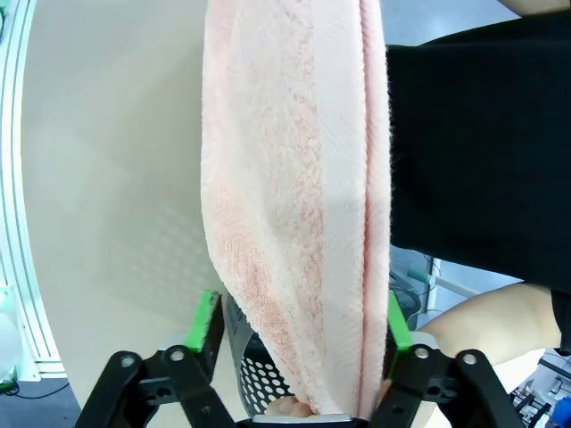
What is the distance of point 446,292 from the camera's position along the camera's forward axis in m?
2.046

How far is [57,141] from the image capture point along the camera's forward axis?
390 mm

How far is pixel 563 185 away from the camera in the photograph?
0.869 ft

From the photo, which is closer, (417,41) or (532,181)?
(532,181)

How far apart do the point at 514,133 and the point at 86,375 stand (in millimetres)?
758

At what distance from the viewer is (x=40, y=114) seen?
371 millimetres

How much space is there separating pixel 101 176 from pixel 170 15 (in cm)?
27.7

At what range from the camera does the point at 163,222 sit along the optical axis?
47.2 centimetres

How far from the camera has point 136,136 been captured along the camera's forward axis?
437 mm

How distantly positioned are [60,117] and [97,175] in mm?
113

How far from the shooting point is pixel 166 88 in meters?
0.440

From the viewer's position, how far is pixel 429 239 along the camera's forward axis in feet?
1.677

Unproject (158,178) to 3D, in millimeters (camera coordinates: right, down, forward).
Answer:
(-194, -60, 459)

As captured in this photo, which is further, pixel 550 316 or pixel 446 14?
pixel 446 14

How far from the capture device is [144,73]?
424mm

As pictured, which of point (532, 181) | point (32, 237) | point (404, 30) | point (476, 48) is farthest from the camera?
point (404, 30)

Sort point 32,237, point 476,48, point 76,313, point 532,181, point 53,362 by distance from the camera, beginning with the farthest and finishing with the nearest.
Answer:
point 53,362 → point 76,313 → point 32,237 → point 476,48 → point 532,181

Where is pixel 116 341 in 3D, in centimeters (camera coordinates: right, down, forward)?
(-29.0, 21.0, 46.8)

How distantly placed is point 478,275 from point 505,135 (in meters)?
2.292

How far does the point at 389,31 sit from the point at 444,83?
1.481m

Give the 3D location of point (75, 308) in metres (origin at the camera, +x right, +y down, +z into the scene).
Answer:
(-0.346, 0.147, 0.435)

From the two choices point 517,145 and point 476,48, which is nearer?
point 517,145

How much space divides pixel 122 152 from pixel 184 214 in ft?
0.448
